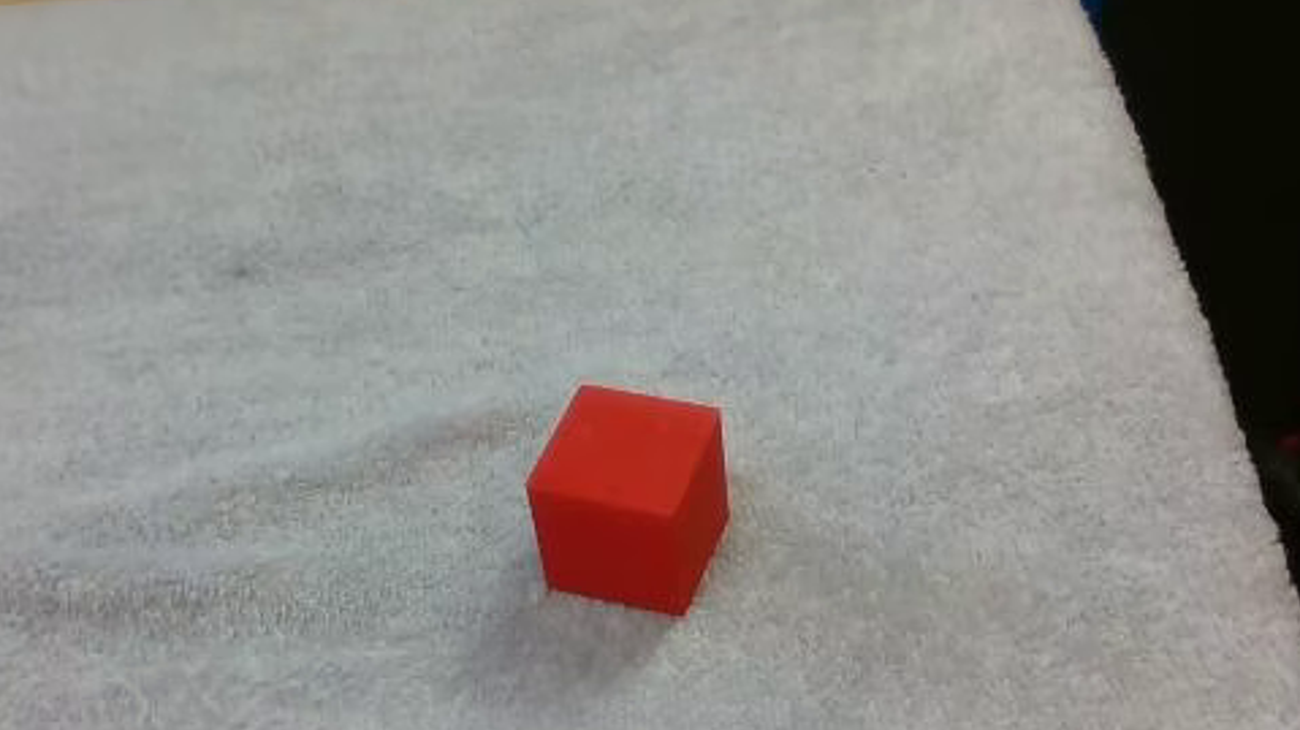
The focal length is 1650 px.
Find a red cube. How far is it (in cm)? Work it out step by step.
Pixel: (631, 497)
Opposite edges: (610, 600), (646, 394)
Size in pixels = sqrt((646 - 610)**2 + (600 - 394)**2) = 209 px
True size ~ 5.4 cm
Depth = focal length * true size / size in pixels = 1650 * 5.4 / 209 = 42.6 cm
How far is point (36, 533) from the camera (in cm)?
46.6
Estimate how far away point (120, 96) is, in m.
0.61
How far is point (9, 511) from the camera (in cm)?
47.2
